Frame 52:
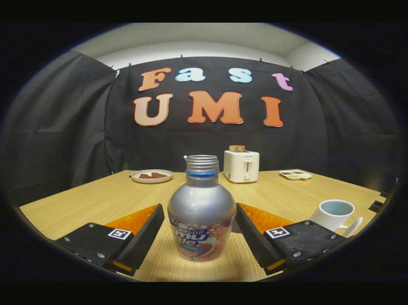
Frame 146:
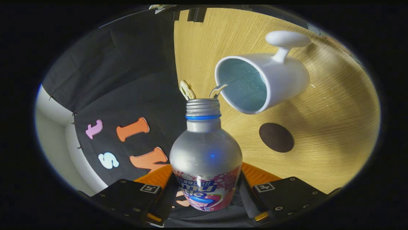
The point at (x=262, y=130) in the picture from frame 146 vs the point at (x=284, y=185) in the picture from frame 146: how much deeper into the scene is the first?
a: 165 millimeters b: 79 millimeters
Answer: a
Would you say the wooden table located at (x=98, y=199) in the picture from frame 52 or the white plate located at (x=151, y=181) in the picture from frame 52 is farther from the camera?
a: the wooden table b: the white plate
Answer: b
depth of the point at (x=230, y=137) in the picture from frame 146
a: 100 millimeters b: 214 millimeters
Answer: a
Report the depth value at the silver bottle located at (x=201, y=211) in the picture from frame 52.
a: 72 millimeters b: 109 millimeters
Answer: b
